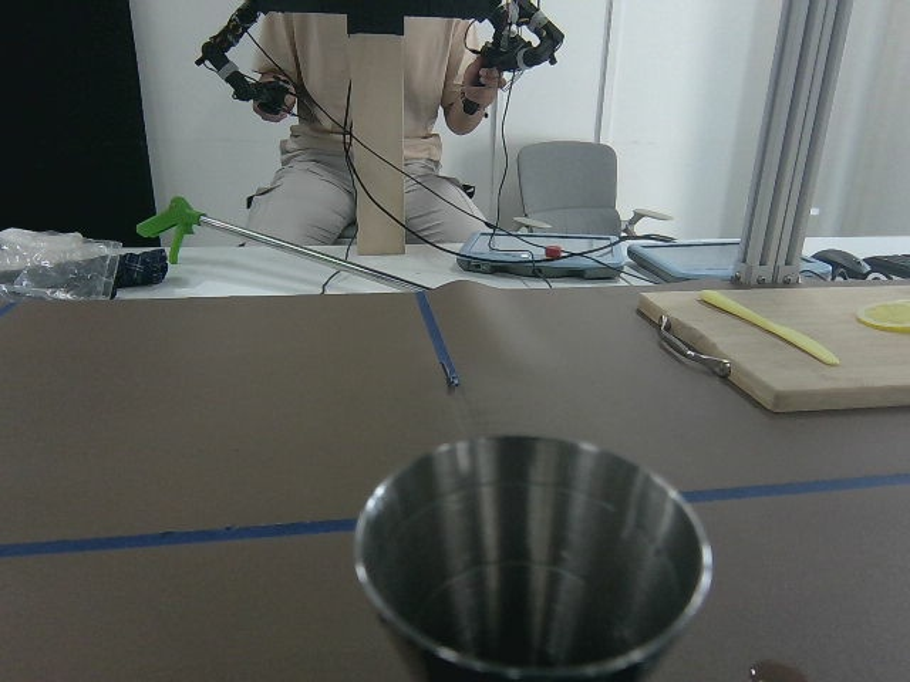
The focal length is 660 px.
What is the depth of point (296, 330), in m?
0.59
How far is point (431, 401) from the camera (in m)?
0.47
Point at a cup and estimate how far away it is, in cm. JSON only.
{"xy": [519, 557], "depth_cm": 21.2}
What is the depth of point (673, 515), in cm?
18.8
